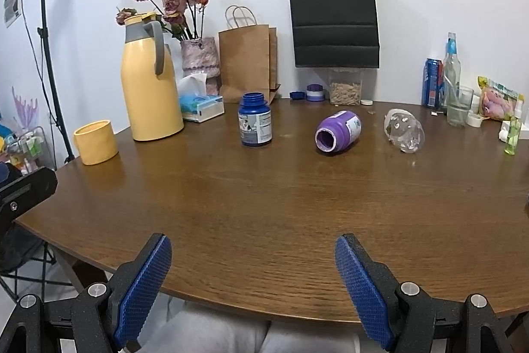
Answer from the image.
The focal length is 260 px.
Prompt: If the camera were level and pointing due south, would the yellow jug near x=148, y=78 be toward the west or east?
Options: east | west
Response: east

Prompt: Relative to the yellow jug near x=148, y=78, is the camera's pointing error a leftward one?
Options: yes | no
Response: no

